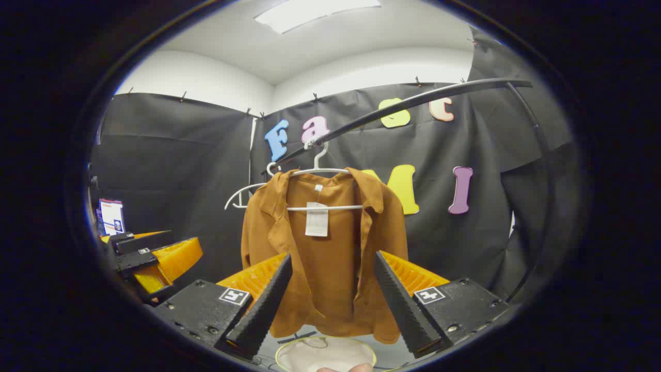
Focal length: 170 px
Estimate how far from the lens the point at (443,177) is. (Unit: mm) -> ~813 mm
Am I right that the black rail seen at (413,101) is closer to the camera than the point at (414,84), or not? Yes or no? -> Yes
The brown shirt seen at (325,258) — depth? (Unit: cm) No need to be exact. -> ~37 cm
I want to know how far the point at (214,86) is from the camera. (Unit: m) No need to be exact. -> ~1.28 m
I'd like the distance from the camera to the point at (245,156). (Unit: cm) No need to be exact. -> ~111 cm
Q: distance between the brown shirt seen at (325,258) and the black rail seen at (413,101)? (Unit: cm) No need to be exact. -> ~41 cm
